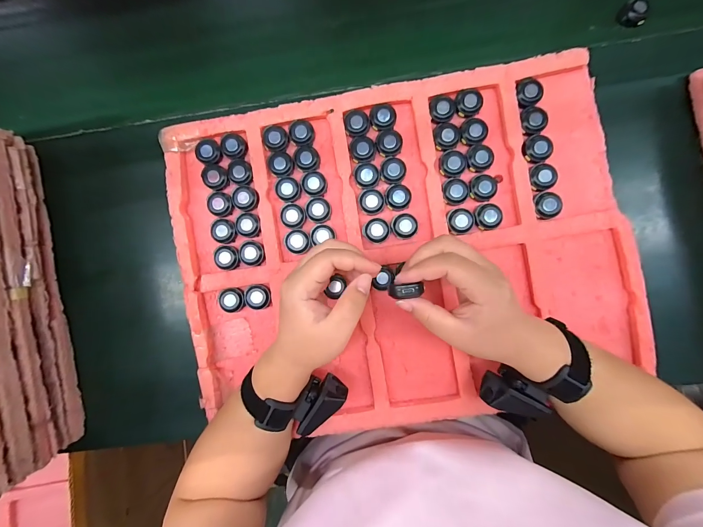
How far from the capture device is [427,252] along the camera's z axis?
0.24m

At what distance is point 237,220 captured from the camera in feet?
1.15

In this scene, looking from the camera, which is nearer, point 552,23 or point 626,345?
point 626,345

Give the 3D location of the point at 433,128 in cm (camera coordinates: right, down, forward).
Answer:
(9.4, -15.5, 34.2)

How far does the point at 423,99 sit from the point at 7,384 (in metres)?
0.52

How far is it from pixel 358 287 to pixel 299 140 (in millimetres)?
211

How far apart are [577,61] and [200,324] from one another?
0.52m

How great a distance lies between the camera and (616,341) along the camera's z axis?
0.34 m

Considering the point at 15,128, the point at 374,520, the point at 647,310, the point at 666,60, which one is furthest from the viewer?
the point at 15,128

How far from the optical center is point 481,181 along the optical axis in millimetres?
334

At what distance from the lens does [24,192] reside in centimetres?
35.2

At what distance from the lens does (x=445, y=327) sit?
0.765ft

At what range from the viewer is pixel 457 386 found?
0.34 m

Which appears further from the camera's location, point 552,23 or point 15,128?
point 15,128

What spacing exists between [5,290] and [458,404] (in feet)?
1.63

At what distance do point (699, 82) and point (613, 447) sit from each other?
408mm

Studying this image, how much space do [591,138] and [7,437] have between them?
2.243 ft

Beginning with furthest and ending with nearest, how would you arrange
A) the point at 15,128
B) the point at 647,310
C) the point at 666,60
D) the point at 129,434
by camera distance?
the point at 15,128, the point at 129,434, the point at 666,60, the point at 647,310

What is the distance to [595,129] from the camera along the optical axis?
34.0cm

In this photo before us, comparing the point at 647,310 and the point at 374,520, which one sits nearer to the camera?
the point at 374,520

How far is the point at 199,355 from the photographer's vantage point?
34.5 cm

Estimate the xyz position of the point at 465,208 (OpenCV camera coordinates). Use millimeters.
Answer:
(130, -62, 340)

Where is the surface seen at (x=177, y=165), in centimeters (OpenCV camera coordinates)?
(-20.7, -11.6, 35.3)
